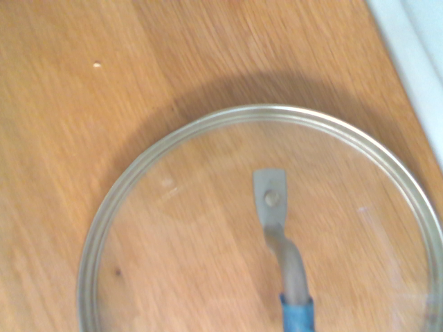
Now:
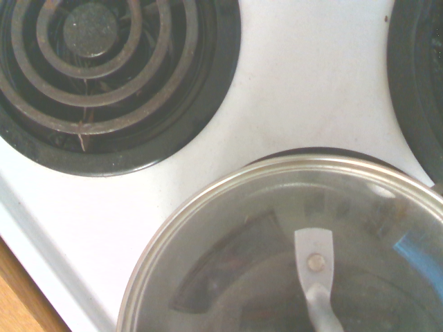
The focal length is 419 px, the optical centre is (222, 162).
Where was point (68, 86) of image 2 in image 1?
out of view
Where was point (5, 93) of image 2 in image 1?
out of view
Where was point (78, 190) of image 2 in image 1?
out of view
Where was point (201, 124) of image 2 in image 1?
out of view
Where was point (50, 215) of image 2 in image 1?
out of view
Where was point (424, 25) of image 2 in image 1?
out of view
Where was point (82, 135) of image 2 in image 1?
out of view
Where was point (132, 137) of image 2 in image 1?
out of view
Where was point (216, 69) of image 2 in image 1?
out of view
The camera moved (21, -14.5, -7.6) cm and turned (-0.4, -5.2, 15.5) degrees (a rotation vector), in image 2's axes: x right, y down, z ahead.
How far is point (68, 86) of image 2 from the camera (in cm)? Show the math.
Same point in image 1: out of view, so can't triangulate
Estimated depth ≈ 27.1 cm
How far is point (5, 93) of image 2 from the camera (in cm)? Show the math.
Same point in image 1: out of view, so can't triangulate
Estimated depth ≈ 27.3 cm
